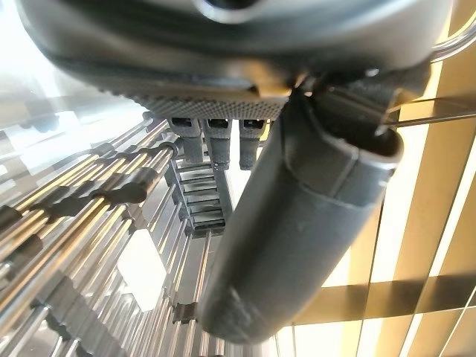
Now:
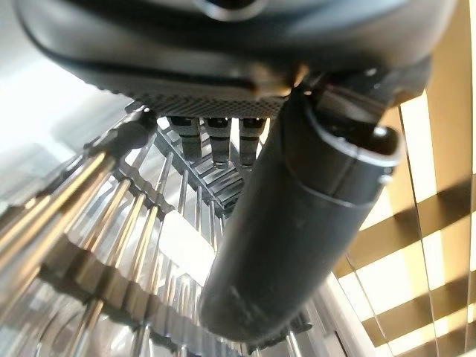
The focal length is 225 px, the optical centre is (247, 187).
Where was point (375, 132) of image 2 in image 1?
on the gripper
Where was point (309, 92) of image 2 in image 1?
on the gripper
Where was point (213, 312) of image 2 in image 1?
on the gripper
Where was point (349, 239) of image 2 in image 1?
on the gripper
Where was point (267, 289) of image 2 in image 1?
on the gripper
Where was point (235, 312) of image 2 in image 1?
on the gripper
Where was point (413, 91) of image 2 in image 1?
on the gripper
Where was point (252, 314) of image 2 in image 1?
on the gripper
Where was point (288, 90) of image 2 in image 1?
on the gripper
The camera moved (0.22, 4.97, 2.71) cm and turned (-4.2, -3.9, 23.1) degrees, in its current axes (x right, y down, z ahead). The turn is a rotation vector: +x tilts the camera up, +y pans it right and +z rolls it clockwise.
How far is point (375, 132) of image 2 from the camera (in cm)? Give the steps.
Same point in image 1: it moves with the camera, so can't triangulate
Depth by eye ~ 5.2 cm
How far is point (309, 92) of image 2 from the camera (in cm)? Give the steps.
Same point in image 1: it moves with the camera, so can't triangulate
Depth by eye ~ 5.2 cm
